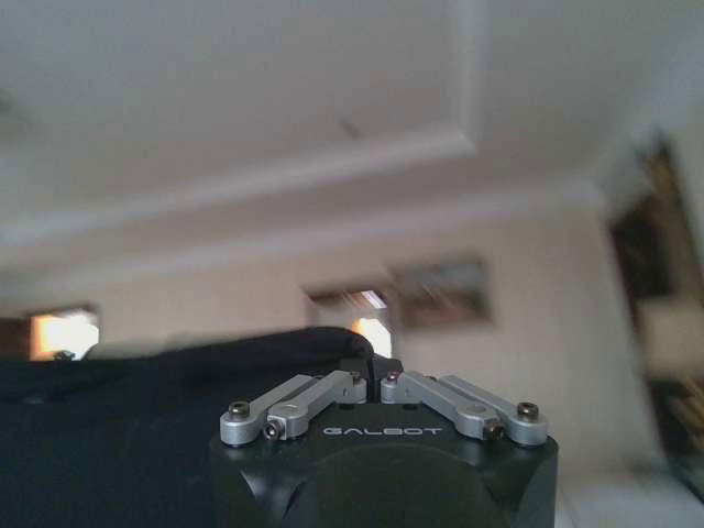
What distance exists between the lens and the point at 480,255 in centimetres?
321.1

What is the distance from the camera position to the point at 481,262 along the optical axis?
319.7cm

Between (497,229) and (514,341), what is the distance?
83.2 cm

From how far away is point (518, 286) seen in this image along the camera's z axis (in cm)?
312.1

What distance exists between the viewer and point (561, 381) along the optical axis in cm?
293.7

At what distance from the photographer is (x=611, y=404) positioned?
2.842 meters

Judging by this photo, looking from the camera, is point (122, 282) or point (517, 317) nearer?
point (517, 317)

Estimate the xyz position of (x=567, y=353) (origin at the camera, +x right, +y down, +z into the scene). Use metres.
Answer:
(1.523, 0.600, 2.969)

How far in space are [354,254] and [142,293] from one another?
6.292 feet

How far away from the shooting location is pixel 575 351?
116.52 inches

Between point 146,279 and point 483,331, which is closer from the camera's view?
point 483,331

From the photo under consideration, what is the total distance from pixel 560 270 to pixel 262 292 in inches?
89.48

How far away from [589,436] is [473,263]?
138.0 centimetres

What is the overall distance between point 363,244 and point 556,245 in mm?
1419

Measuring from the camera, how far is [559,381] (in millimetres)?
2938

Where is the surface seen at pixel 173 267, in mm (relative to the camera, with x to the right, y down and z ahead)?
(-1505, 6, 3719)

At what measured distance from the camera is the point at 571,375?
2.932 meters

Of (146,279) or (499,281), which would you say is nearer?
(499,281)

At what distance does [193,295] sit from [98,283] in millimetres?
995

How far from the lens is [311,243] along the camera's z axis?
3492 millimetres

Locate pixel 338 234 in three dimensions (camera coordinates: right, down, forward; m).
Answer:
(-0.072, -0.258, 3.456)
